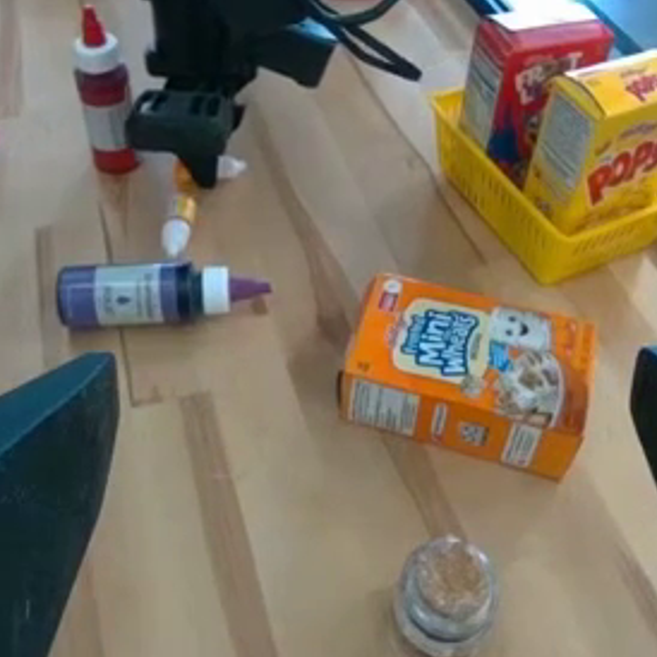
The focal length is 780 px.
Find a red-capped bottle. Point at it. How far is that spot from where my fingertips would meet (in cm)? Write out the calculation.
Where the fingertips would meet: pixel (396, 388), depth ≈ 10.9 cm
Red-capped bottle: pixel (99, 63), depth ≈ 49.0 cm
Ahead = object depth - fingertip depth = 49.0 - 10.9 = 38.1 cm
Right of the fingertips ≈ -15.0 cm
Down from the fingertips ≈ -13.9 cm
Distance = sqrt(ahead^2 + right^2 + down^2) = sqrt(38.1^2 + (-15.0)^2 + (-13.9)^2) = 43.2 cm
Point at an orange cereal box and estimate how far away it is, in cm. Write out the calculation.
Location: (466, 375)
Opposite edges: (354, 339), (586, 405)
Apparent span = sqrt((586 - 354)^2 + (405 - 339)^2) = 241 px
Actual span ≈ 11.9 cm
Distance = focal length * actual span / apparent span = 780 * 11.9 / 241 = 38.5 cm
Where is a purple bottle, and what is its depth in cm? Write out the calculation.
Location: (116, 296)
Opposite edges: (58, 298), (268, 288)
Apparent span = sqrt((268 - 58)^2 + (298 - 288)^2) = 210 px
Actual span ≈ 11.8 cm
Distance = focal length * actual span / apparent span = 780 * 11.8 / 210 = 43.8 cm
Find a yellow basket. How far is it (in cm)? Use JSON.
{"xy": [557, 255], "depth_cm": 46.2}
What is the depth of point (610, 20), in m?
2.38
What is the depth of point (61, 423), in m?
0.09
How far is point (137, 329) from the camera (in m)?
0.46
